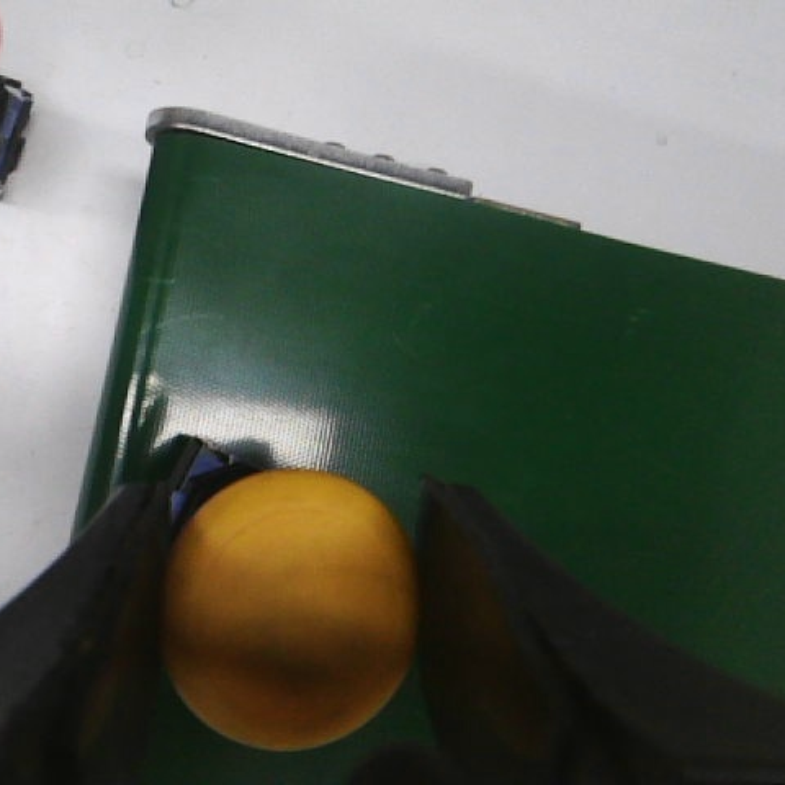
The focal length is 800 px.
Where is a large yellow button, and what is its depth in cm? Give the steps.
Location: (293, 587)
Edge pixels: (289, 471), (289, 749)
Span in pixels = 749 − 471 = 278 px
Physical span ≈ 3.9 cm
Distance from the camera = focal length × physical span ÷ span in pixels = 800 × 3.9 ÷ 278 = 11.2 cm
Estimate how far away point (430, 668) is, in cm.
11.7
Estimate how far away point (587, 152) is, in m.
0.290
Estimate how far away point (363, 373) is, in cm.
19.2
